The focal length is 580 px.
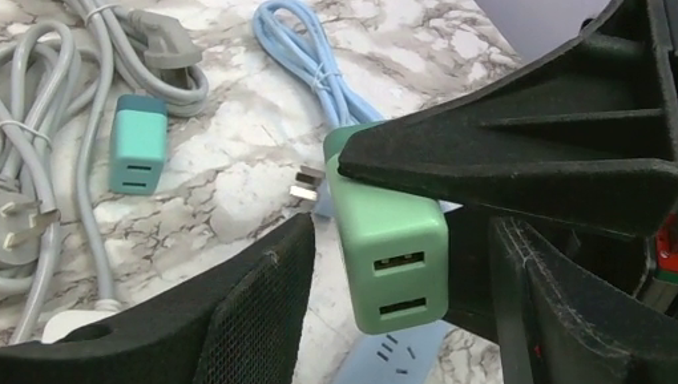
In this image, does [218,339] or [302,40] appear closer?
[218,339]

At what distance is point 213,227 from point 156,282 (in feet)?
0.159

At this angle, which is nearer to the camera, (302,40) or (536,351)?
(536,351)

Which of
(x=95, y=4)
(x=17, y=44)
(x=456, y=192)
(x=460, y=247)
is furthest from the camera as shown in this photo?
(x=95, y=4)

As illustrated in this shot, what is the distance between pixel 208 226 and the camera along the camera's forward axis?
14.74 inches

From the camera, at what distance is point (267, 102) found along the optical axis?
0.451 m

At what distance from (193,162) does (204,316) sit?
1.055ft

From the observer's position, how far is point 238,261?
113 mm

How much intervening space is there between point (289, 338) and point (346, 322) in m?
0.256

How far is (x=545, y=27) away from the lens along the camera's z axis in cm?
65.9

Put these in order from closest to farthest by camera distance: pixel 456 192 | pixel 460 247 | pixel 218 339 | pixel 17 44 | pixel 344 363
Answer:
pixel 218 339
pixel 456 192
pixel 460 247
pixel 344 363
pixel 17 44

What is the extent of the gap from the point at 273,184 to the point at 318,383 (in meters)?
0.137

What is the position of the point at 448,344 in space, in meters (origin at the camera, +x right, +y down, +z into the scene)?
(0.075, 0.104, 0.393)

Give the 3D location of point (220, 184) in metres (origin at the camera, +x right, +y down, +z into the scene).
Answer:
(-0.076, -0.006, 0.394)

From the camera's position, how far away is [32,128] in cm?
33.6

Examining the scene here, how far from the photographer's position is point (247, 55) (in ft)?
1.542

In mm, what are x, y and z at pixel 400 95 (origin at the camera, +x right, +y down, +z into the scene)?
(57, -89, 521)

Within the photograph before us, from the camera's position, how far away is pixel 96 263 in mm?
329

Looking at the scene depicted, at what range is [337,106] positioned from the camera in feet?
1.459

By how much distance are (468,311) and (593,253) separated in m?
0.046

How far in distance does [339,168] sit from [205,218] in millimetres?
246

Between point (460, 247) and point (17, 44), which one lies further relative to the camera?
point (17, 44)

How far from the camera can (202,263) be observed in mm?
360
